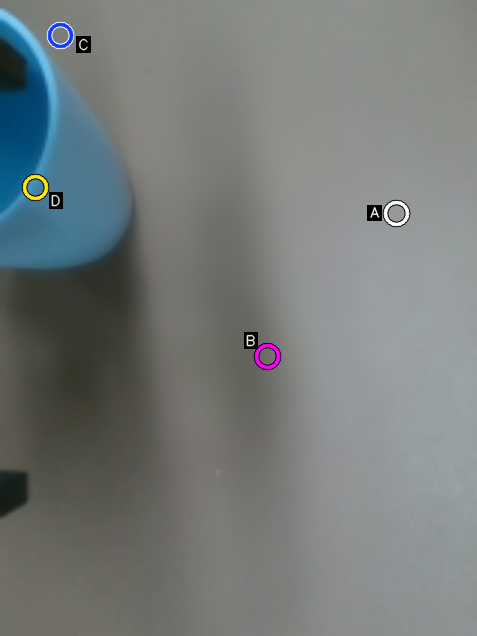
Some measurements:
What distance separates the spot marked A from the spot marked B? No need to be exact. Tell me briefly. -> About 8 cm apart.
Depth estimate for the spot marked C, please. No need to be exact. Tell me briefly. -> Approximately 31 cm.
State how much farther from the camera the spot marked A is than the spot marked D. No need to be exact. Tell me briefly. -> Roughly 8 cm.
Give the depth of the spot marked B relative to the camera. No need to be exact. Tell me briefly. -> Roughly 28 cm.
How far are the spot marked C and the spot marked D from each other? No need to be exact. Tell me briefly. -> 16 cm
